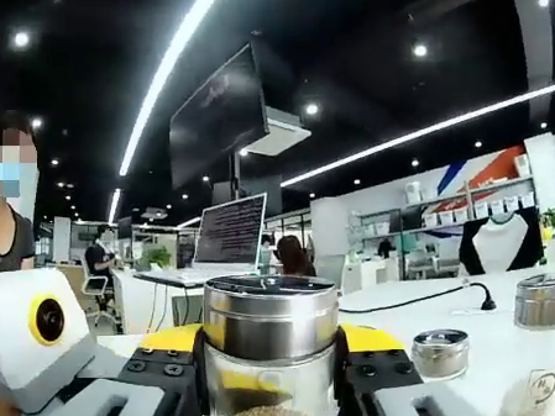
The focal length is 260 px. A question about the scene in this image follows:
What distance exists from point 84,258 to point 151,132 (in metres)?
2.15

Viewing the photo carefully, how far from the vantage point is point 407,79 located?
9.105 ft

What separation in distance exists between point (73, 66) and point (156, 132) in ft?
5.96

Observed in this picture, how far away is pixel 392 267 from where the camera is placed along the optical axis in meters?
3.90

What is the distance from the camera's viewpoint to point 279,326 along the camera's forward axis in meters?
0.08

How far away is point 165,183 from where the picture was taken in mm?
5365

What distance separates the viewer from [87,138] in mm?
3395

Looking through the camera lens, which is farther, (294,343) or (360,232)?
(360,232)

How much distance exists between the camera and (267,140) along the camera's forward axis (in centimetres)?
345.3

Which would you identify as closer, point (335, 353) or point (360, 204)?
point (335, 353)

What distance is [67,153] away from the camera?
11.997ft

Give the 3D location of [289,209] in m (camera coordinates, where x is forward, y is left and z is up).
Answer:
(6.195, -0.292, -0.029)

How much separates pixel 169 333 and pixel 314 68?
3.17 m

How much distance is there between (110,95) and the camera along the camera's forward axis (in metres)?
2.64

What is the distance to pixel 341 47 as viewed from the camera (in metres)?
2.38

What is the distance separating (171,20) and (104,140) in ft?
8.62

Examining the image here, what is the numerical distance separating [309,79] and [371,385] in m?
3.31

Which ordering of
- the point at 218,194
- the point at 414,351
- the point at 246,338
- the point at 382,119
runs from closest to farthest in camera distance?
the point at 246,338
the point at 414,351
the point at 218,194
the point at 382,119

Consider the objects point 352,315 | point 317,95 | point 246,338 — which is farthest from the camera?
point 317,95

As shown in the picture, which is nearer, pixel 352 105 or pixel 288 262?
pixel 288 262

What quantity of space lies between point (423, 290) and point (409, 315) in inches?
13.79

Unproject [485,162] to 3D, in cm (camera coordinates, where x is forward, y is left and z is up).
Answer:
(385.4, -406.5, 90.0)

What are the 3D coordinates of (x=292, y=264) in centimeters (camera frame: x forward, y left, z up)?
(224.4, -13.0, -49.6)
